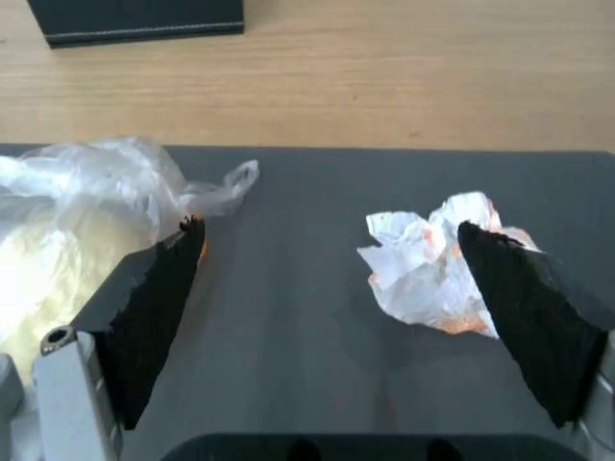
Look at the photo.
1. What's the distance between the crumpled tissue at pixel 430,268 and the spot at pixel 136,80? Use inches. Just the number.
11.4
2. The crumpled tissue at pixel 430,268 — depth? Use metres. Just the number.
0.170
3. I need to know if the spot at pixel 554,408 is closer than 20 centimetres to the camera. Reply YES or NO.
YES.
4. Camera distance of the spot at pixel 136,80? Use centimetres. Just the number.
29.5
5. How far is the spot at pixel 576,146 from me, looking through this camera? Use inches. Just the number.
10.4
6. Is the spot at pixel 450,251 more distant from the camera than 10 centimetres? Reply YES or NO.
YES.
